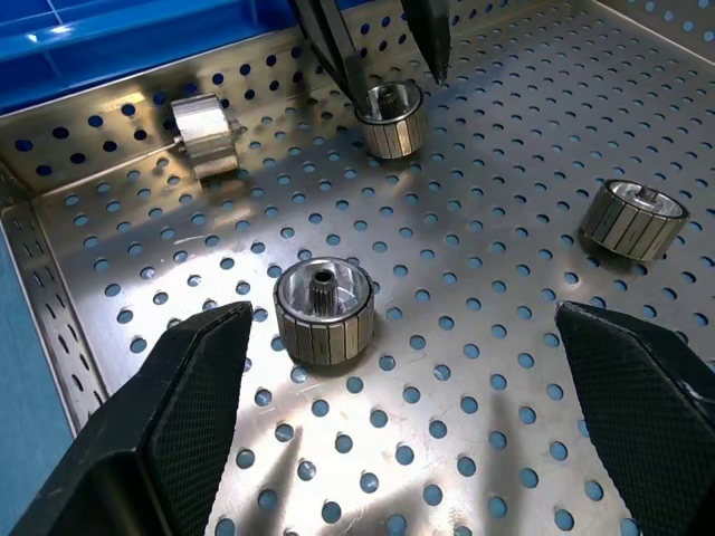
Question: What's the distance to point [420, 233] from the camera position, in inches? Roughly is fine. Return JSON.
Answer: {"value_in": 8}

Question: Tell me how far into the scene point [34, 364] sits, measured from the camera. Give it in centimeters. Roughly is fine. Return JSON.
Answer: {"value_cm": 15}

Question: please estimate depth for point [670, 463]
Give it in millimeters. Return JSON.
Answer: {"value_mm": 65}

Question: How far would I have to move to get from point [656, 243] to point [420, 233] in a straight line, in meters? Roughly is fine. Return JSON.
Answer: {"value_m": 0.10}

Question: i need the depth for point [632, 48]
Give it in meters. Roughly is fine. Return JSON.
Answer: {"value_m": 0.30}

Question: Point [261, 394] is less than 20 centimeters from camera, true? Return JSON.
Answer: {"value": true}

